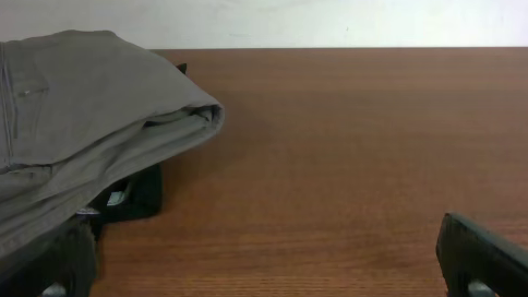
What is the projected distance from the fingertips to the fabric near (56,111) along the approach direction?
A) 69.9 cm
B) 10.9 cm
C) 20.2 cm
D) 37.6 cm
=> C) 20.2 cm
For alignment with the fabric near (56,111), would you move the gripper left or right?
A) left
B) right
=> A) left
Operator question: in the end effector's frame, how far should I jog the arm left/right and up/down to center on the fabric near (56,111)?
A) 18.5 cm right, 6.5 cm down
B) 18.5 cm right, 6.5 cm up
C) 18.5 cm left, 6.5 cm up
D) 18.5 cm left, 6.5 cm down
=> D) 18.5 cm left, 6.5 cm down
